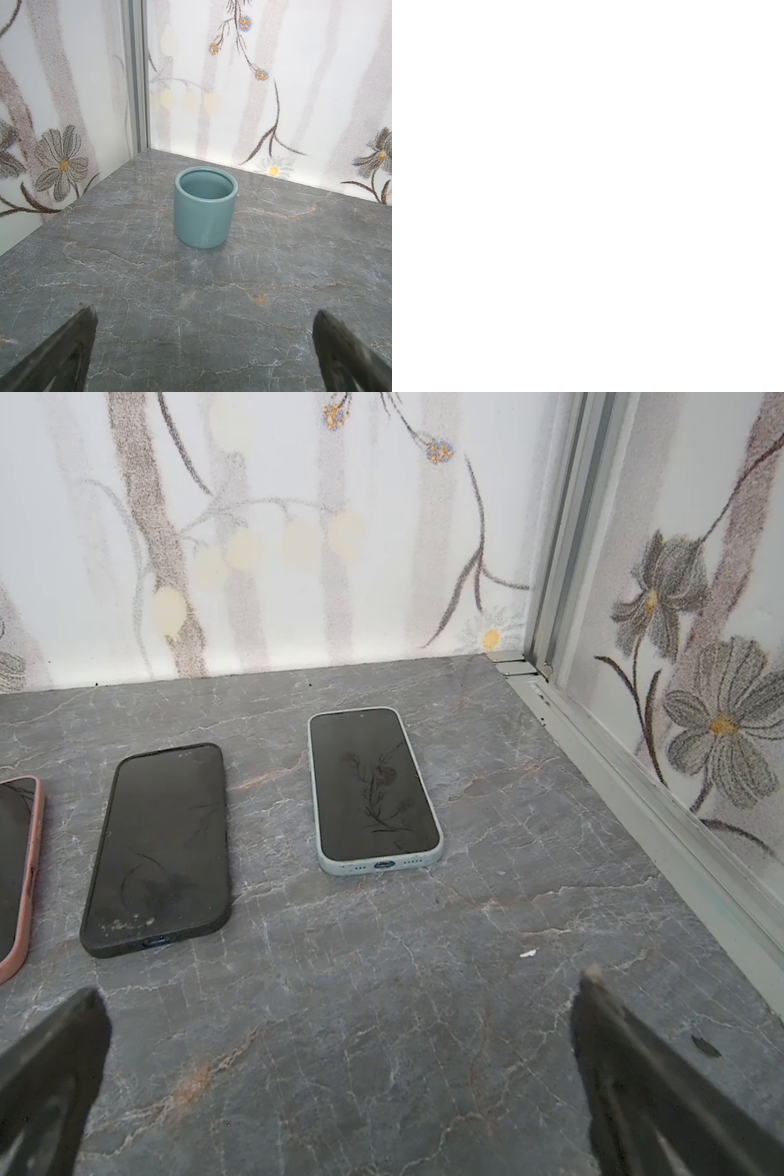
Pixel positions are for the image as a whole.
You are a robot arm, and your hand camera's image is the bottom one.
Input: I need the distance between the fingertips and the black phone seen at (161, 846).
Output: Around 8.1 inches, I'd say.
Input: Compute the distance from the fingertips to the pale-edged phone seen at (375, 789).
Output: That's about 8.4 inches.
